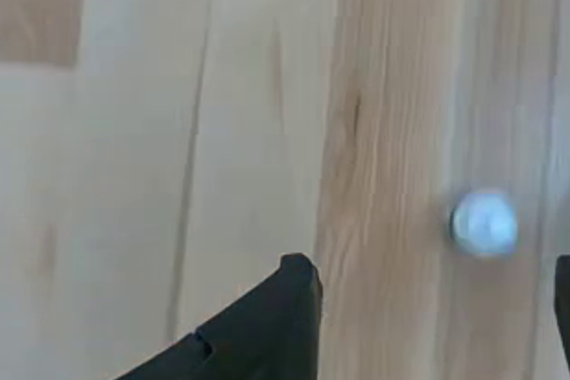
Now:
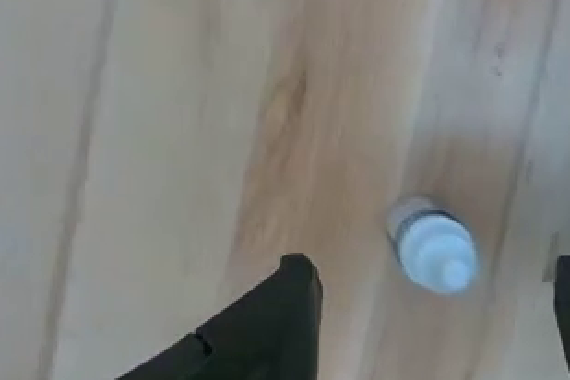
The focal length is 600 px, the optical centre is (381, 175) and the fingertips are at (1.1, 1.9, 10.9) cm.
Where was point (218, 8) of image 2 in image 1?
[283, 62]
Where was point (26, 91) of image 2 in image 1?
[140, 142]
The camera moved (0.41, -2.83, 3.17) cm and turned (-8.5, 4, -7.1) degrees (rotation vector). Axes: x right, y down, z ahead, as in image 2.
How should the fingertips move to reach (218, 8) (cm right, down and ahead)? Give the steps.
Match in image 1: (283, 62)
Lens distortion: small
Without the rotation = (283, 62) rotated by (8.5, -4, 7.1) degrees = (256, -50)
Parallax in y = -50 - 8 = -58 px
Pixels from centre = -50 - 175 = -225 px
Depth = (focal length * move down - pixels from centre * move ahead) / parallax = (600 * (-2.83) - (-225) * 3.17) / (-58) = (-1698 - (-713.25)) / (-58) = -984.75 / (-58) = 17.0 cm
Right of the camera = (x - centre x) * depth / focal length = (218 - 381) * 17.0 / 600 = -4.6 cm
Down from the camera = (y - centre y) * depth / focal length = (8 - 175) * 17.0 / 600 = -4.7 cm
Offset = (right, down, depth) - fingertips = (-4.6, -4.7, 17.0) - (1.1, 1.9, 10.9) = (-5.7, -6.6, 6.1) cm
Would the fingertips close on that exact spot? no
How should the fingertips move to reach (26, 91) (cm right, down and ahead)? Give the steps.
Match in image 1: (140, 142)
Lens distortion: small
Without the rotation = (140, 142) rotated by (8.5, -4, 7.1) degrees = (95, 15)
Parallax in y = 15 - 91 = -76 px
Pixels from centre = 15 - 175 = -160 px
Depth = (focal length * move down - pixels from centre * move ahead) / parallax = (600 * (-2.83) - (-160) * 3.17) / (-76) = (-1698 - (-507.2)) / (-76) = -1190.8 / (-76) = 15.7 cm
Right of the camera = (x - centre x) * depth / focal length = (26 - 381) * 15.7 / 600 = -9.3 cm
Down from the camera = (y - centre y) * depth / focal length = (91 - 175) * 15.7 / 600 = -2.2 cm
Offset = (right, down, depth) - fingertips = (-9.3, -2.2, 15.7) - (1.1, 1.9, 10.9) = (-10.4, -4.1, 4.8) cm
Would the fingertips close on that exact spot? no
